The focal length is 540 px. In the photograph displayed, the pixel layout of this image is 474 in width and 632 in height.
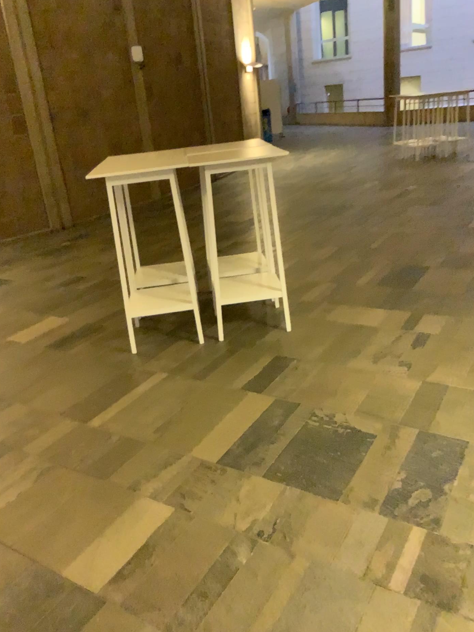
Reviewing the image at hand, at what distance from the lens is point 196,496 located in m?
2.23

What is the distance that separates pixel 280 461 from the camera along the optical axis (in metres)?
2.39

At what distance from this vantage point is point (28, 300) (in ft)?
15.7

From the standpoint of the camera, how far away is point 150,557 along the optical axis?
1.96 metres

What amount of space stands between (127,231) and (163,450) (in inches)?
72.8

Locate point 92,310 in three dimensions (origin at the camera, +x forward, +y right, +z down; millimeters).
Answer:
(4414, -1178, -42)

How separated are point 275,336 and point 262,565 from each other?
1870 mm

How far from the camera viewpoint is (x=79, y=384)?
326 centimetres

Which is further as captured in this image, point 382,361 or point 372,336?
point 372,336

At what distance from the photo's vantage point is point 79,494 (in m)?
2.32

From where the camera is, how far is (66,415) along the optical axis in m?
2.94

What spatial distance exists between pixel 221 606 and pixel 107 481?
0.84m

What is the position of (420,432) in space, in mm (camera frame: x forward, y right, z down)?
(2472, 828, 528)

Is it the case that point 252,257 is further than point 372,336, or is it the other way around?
point 252,257

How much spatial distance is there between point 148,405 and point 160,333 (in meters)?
0.97

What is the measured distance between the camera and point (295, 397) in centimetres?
288

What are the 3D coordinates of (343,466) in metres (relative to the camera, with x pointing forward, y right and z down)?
(2.32, 0.45, 0.64)

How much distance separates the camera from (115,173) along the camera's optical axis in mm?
3355

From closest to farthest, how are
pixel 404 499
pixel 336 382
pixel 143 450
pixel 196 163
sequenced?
pixel 404 499, pixel 143 450, pixel 336 382, pixel 196 163

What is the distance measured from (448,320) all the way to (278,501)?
6.40 feet

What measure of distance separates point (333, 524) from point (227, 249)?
3017mm

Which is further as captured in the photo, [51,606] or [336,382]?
[336,382]

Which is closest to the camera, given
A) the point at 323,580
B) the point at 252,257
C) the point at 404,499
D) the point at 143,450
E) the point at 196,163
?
the point at 323,580
